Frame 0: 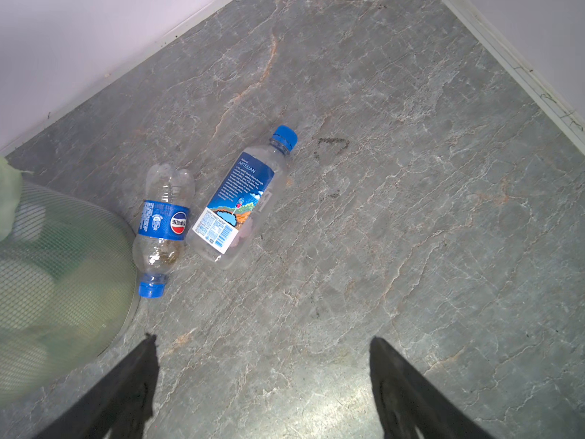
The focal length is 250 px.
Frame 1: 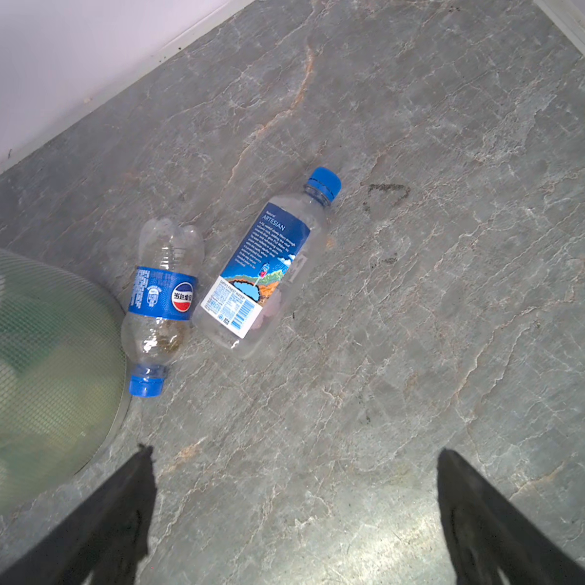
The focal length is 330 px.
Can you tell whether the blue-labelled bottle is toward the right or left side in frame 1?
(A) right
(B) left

B

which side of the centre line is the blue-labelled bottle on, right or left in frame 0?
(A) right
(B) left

B

